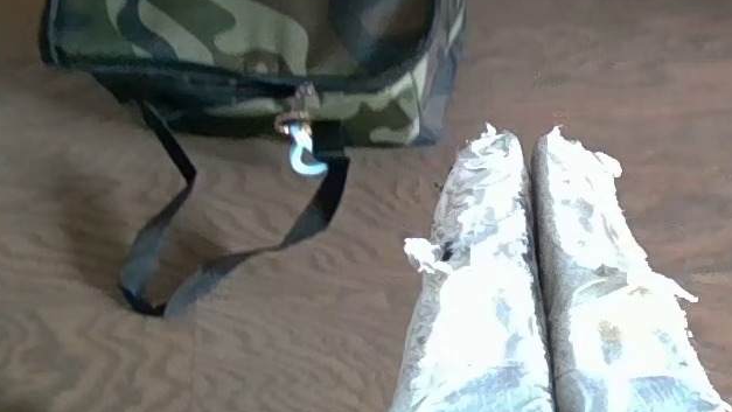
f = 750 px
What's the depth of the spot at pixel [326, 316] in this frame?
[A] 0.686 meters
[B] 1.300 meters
[A]
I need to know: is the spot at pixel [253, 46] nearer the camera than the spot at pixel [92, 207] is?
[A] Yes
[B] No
[A]
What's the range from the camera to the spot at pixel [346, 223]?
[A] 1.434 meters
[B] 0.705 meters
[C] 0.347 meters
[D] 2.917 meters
[B]
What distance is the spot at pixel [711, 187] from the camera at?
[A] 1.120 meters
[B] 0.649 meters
[B]
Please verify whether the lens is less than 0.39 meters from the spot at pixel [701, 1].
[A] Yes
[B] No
[B]
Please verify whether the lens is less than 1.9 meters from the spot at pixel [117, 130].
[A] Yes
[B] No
[A]
